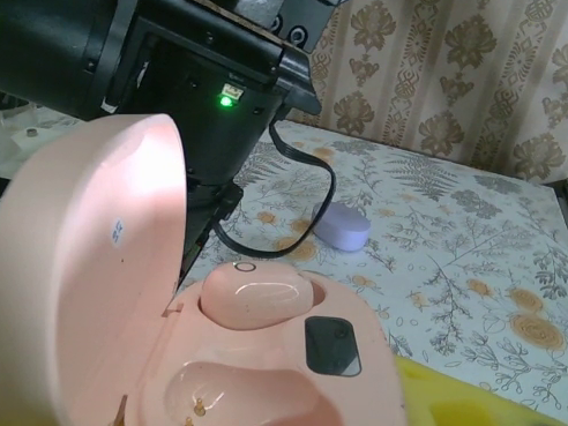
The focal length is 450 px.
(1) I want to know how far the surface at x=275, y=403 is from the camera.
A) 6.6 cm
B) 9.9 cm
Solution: A)
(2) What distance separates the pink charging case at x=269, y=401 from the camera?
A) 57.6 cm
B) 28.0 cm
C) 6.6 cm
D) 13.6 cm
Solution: C)
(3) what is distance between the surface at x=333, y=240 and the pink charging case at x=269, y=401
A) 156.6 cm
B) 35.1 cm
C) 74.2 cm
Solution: B)
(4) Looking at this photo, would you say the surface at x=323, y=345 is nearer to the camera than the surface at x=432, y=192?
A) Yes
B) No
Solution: A)
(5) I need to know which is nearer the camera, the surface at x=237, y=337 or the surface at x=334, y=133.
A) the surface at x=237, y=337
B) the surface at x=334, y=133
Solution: A)
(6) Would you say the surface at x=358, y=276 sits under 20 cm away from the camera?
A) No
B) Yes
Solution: A)
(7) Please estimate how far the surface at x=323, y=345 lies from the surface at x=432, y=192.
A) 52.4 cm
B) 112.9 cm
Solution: A)
